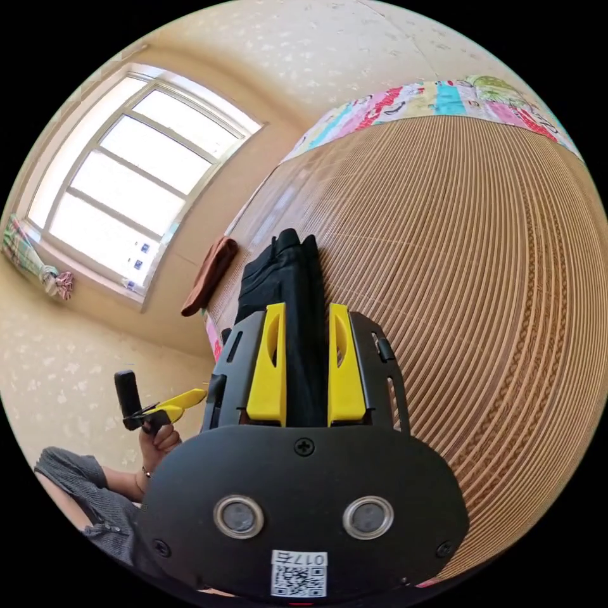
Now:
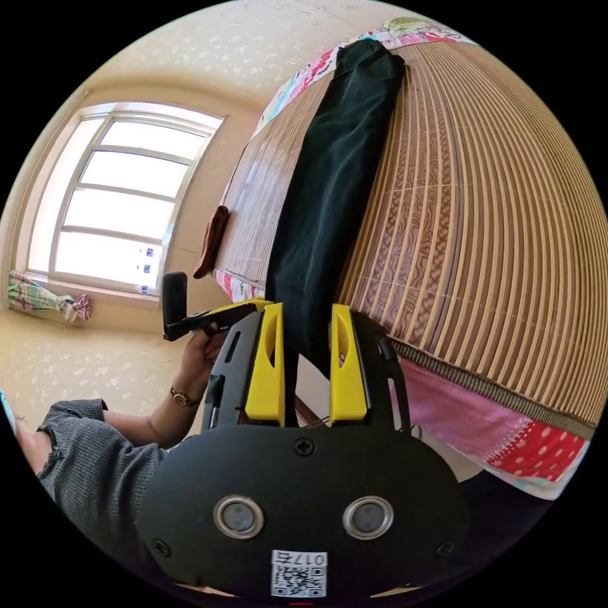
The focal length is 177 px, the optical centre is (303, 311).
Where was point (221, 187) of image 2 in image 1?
[237, 202]
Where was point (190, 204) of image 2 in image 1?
[200, 208]
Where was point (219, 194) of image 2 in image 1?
[233, 209]
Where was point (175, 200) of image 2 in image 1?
[186, 198]
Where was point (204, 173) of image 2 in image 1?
[224, 178]
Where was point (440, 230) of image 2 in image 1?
[502, 472]
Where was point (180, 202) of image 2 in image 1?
[191, 202]
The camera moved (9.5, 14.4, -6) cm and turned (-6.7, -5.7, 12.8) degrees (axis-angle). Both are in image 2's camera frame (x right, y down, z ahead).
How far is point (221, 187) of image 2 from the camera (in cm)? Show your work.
In image 1: (237, 202)
Lens distortion: too large to triangulate
Depth by eye ≈ 106.3 cm
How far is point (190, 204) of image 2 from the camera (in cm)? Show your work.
In image 1: (200, 208)
Lens distortion: too large to triangulate
Depth by eye ≈ 100.3 cm
